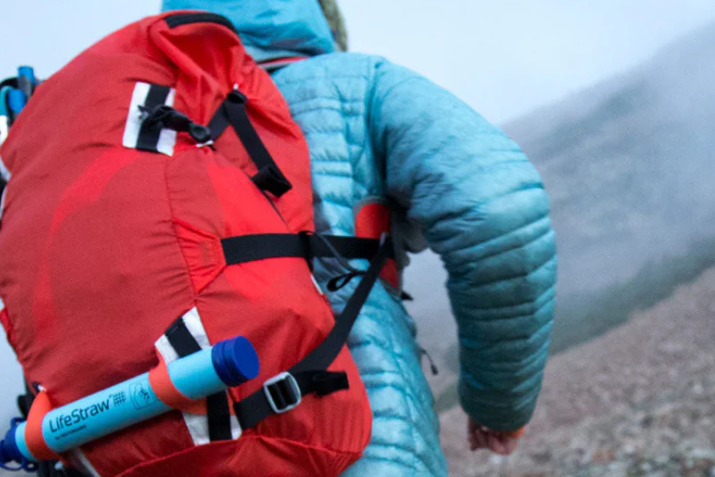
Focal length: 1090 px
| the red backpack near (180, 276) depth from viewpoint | 88.7 cm |
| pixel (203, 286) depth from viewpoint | 88.9 cm |
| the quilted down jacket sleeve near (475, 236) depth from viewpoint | 103.3 cm |
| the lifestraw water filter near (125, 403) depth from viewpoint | 87.3 cm |
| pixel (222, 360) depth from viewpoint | 84.4 cm |
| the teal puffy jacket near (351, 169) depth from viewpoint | 105.8 cm |
